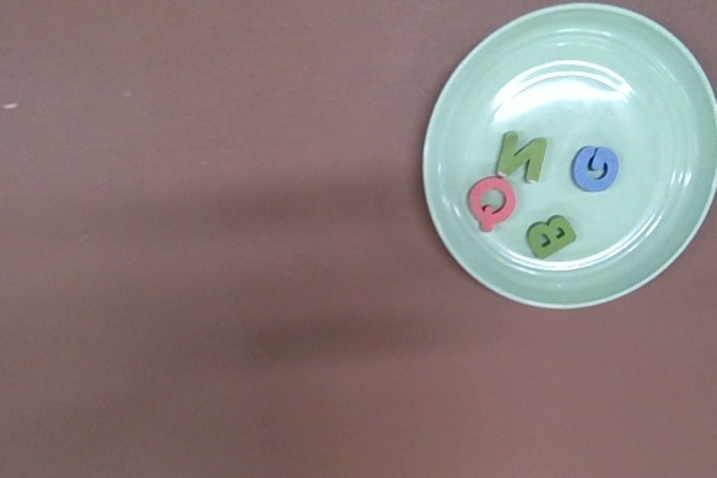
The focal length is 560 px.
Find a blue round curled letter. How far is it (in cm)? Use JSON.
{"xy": [593, 159], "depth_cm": 37.7}
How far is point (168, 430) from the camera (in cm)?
44.9
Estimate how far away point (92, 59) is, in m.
0.366
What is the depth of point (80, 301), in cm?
41.6
